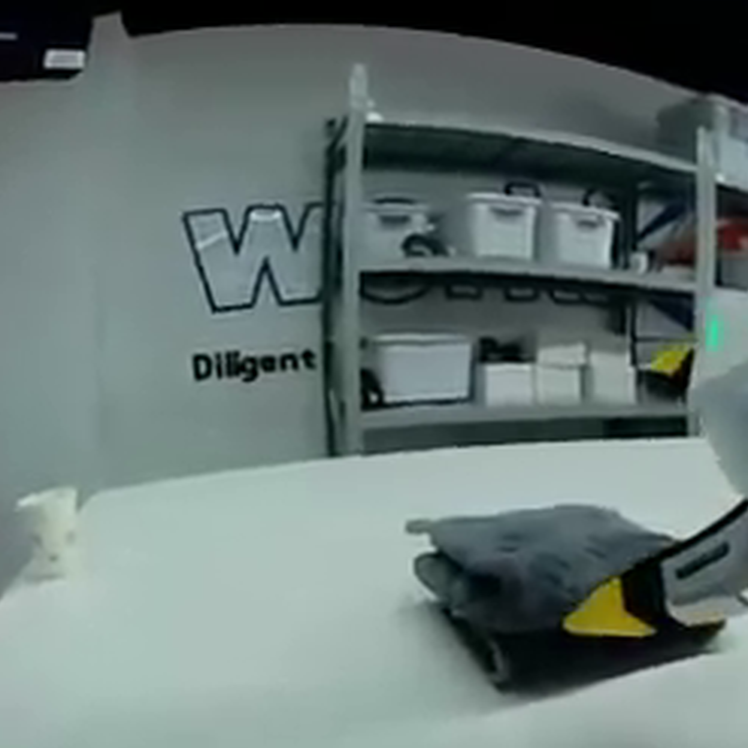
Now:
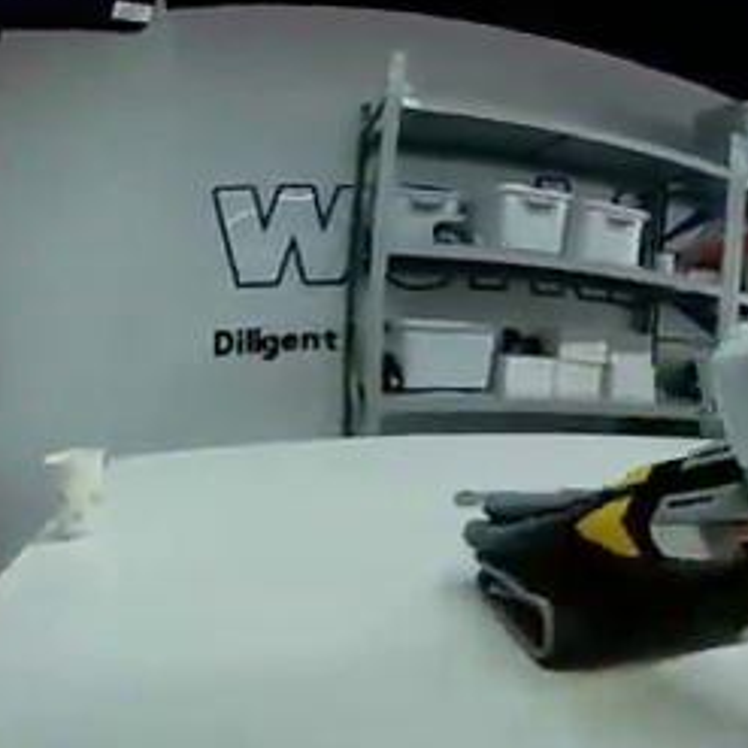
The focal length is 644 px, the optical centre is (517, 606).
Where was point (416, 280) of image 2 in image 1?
[390, 294]
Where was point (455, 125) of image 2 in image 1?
[420, 137]
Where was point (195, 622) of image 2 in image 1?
[174, 656]
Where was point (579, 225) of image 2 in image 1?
[550, 229]
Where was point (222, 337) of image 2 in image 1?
[201, 361]
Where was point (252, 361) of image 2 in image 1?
[232, 384]
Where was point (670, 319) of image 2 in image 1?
[647, 318]
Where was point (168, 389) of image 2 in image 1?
[149, 417]
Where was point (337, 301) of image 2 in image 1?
[313, 320]
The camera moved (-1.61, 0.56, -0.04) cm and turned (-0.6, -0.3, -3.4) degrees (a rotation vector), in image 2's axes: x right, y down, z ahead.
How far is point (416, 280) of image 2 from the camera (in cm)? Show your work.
Same point in image 1: (390, 294)
Lens distortion: too large to triangulate
Depth ≈ 248.6 cm
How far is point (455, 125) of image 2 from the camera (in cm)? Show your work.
Same point in image 1: (420, 137)
Lens distortion: too large to triangulate
Depth ≈ 187.8 cm
